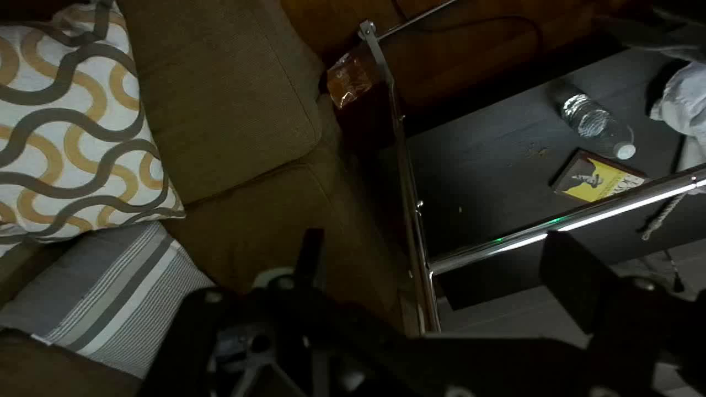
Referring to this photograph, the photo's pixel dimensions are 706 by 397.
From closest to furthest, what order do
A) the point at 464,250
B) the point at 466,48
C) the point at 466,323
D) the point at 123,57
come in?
the point at 464,250, the point at 123,57, the point at 466,48, the point at 466,323

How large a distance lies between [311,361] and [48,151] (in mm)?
835

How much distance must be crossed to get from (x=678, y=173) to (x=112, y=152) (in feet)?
2.96

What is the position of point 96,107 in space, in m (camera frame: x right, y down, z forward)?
(-0.481, -0.171, 0.748)

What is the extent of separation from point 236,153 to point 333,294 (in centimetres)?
45.4

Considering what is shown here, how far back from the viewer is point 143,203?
0.88 metres

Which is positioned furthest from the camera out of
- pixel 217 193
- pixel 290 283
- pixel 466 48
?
pixel 466 48

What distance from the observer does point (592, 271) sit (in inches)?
4.99

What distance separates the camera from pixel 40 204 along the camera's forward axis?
0.76 metres

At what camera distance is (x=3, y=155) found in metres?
0.69

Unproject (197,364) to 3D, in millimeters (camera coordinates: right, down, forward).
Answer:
(-33, 34, 84)

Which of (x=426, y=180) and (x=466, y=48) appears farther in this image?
(x=466, y=48)

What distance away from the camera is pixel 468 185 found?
0.92m

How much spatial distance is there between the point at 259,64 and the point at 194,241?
48.1 centimetres

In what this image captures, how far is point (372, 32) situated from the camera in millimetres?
1042

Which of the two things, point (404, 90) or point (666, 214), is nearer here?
point (666, 214)

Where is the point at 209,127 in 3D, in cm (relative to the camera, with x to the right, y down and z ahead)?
(-31.8, -15.8, 87.5)

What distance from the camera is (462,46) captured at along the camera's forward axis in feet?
3.83

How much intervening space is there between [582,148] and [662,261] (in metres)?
0.68

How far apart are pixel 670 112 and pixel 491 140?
321 mm

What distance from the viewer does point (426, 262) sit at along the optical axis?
20.07 inches

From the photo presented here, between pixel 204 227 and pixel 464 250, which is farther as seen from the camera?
pixel 204 227

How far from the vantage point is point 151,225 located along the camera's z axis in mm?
976
